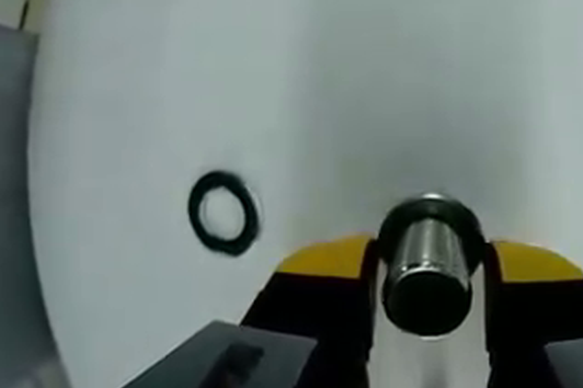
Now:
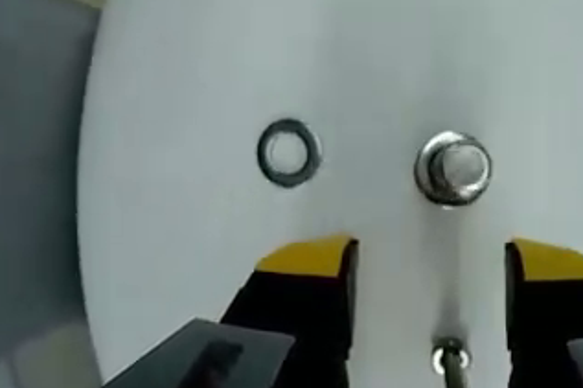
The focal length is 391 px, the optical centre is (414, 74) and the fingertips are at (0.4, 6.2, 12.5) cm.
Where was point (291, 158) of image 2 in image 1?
[228, 221]
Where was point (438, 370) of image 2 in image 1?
out of view
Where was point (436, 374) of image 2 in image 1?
out of view
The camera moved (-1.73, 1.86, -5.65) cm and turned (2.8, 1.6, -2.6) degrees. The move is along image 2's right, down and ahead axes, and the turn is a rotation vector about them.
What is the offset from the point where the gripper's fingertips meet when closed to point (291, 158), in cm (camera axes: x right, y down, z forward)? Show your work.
Match in image 1: (228, 221)
Lens distortion: too large to triangulate
Estimated depth ≈ 18.9 cm
Right of the camera ≈ -6.2 cm
Down from the camera ≈ 4.3 cm
From the fingertips = (right, down, depth) - fingertips = (-6.2, 4.3, 18.9) - (0.4, 6.2, 12.5) = (-6.6, -1.9, 6.4) cm
Between the fingers? no
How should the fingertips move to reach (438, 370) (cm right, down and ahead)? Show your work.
Match in image 1: out of view, so can't triangulate
Estimated depth ≈ 15.4 cm
Right of the camera ≈ 1.2 cm
Down from the camera ≈ 14.8 cm
From the fingertips = (right, down, depth) - fingertips = (1.2, 14.8, 15.4) - (0.4, 6.2, 12.5) = (0.8, 8.6, 2.9) cm
Between the fingers? no
